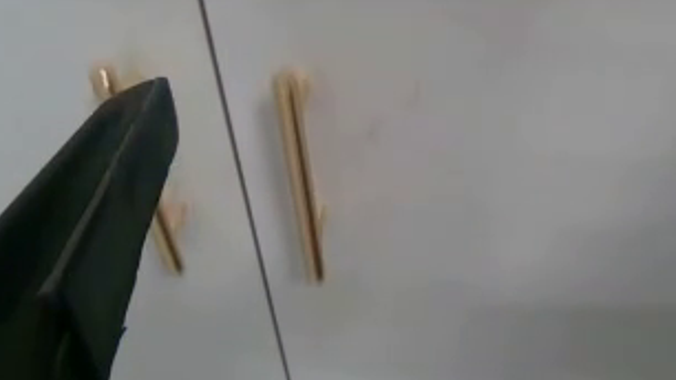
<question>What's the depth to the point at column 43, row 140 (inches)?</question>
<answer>roughly 14.1 in</answer>
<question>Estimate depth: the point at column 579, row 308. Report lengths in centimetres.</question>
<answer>roughly 44.8 cm</answer>
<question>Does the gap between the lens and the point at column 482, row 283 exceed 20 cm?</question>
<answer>yes</answer>
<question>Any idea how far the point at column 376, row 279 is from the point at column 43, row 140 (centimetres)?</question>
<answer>roughly 20.0 cm</answer>
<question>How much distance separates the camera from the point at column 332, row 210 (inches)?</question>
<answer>roughly 15.2 in</answer>
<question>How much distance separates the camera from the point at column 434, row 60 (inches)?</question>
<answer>roughly 11.8 in</answer>
